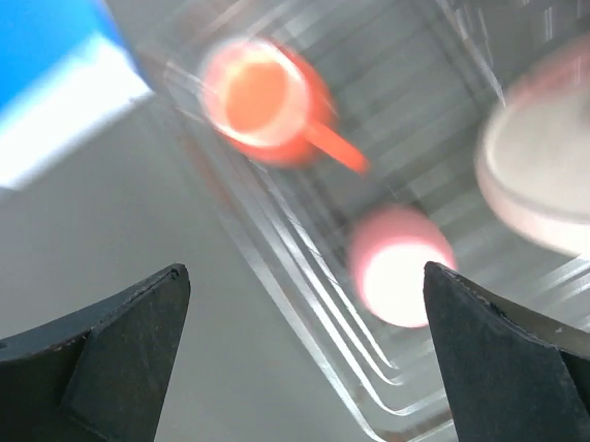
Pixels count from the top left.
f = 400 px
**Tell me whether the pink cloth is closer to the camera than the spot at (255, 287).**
There isn't a pink cloth in this view.

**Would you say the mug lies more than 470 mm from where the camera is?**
no

